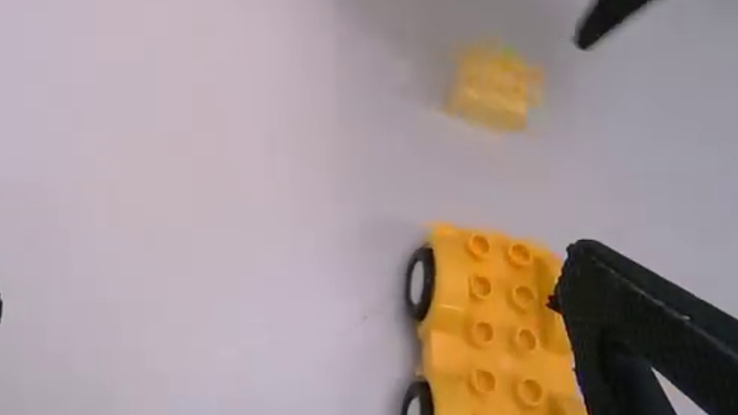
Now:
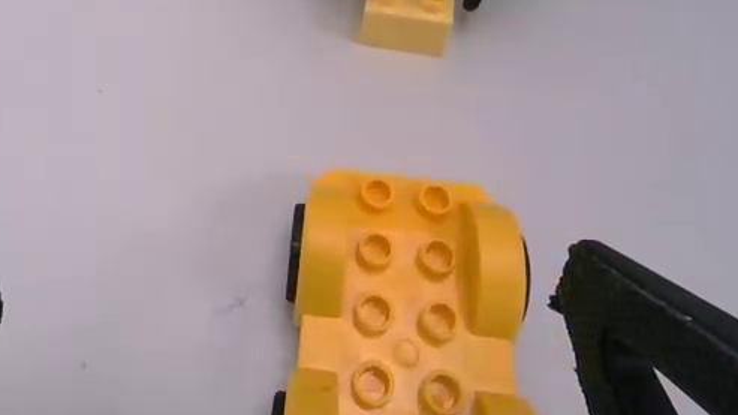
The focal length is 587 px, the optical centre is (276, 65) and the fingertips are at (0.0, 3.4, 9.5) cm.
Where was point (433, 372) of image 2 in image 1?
[522, 377]
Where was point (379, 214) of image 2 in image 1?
[481, 261]
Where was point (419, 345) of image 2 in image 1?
[512, 357]
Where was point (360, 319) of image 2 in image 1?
[472, 336]
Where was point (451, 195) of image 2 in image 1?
[530, 252]
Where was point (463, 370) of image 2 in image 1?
[542, 377]
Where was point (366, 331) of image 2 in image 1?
[476, 345]
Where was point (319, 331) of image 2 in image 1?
[444, 344]
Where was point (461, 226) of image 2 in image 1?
[537, 275]
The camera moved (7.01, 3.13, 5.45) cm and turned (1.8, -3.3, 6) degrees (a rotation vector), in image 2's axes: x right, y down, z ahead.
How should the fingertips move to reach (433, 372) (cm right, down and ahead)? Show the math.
In image 1: (522, 377)
Lens distortion: small
With the camera's turn undone = (522, 377) rotated by (-1.8, 3.3, -6) degrees = (601, 380)
Shift in x = 601 − 433 = 168 px
Pixels from centre = 601 − 276 = 325 px
Depth = (focal length × move right − pixels from centre × move ahead) / shift = (587 × 7.01 − 325 × 5.45) / 168 = (4114.87 − 1771.25) / 168 = 2343.62 / 168 = 14.0 cm
Right of the camera ≈ 3.8 cm
Down from the camera ≈ 7.5 cm
From the fingertips = (right, down, depth) − fingertips = (3.8, 7.5, 14.0) − (0.0, 3.4, 9.5) = (3.8, 4.1, 4.5) cm
If I closed now, would that point be between the fingertips? no
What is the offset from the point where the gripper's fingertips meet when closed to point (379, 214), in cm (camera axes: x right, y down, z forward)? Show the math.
In image 1: (481, 261)
Lens distortion: small
With the camera's turn undone = (481, 261) rotated by (-1.8, 3.3, -6) degrees = (543, 261)
Shift in x = 543 − 379 = 164 px
Pixels from centre = 543 − 276 = 267 px
Depth = (focal length × move right − pixels from centre × move ahead) / shift = (587 × 7.01 − 267 × 5.45) / 164 = (4114.87 − 1455.15) / 164 = 2659.72 / 164 = 16.2 cm
Right of the camera = (x − centre x) × depth / focal length = (379 − 276) × 16.2 / 587 = 2.8 cm
Down from the camera = (y − centre y) × depth / focal length = (214 − 65) × 16.2 / 587 = 4.1 cm
From the fingertips = (right, down, depth) − fingertips = (2.8, 4.1, 16.2) − (0.0, 3.4, 9.5) = (2.8, 0.7, 6.7) cm
If I closed now, would that point be between the fingertips? no
